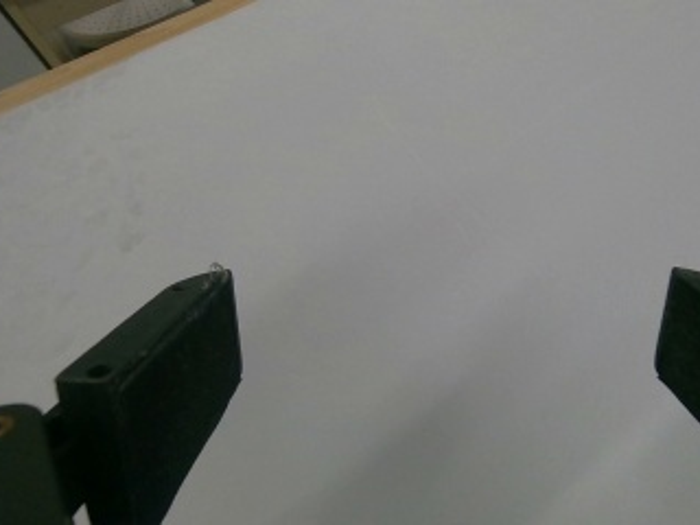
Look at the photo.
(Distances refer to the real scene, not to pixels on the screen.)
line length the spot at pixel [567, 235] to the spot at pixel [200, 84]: 24 centimeters
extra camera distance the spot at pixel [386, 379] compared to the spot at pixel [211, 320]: 8 centimeters
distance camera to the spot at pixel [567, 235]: 18 centimeters
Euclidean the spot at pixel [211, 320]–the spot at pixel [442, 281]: 11 centimeters
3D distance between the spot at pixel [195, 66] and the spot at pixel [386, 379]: 26 centimeters
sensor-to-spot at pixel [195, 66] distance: 33 centimeters
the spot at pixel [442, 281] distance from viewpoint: 18 centimeters
